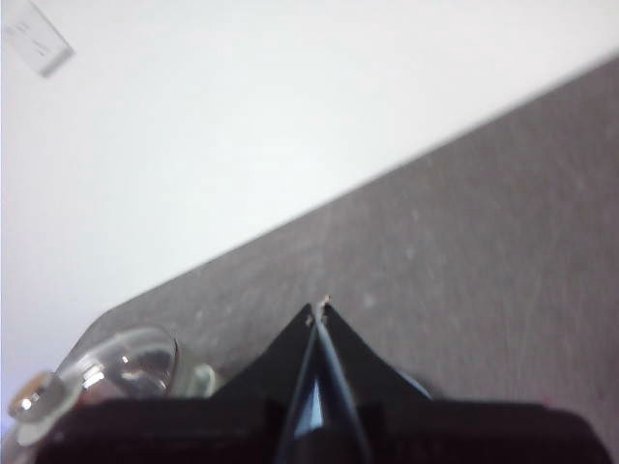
For point [416, 80] and point [23, 136], which is farther from the camera?
(a) point [416, 80]
(b) point [23, 136]

(b)

In this picture, how far from the camera is point [198, 87]?
(a) 21.4 inches
(b) 30.5 inches
(c) 15.0 inches

(b)

camera to point [7, 119] distance pls
(a) 53.0 inches
(b) 33.0 inches

(b)

Depth to point [405, 77], please.
(a) 233.6 inches
(b) 29.0 inches
(c) 58.1 inches
(d) 116.5 inches

(b)

Depth to point [510, 347], please.
(a) 15.3 inches
(b) 29.2 inches

(a)

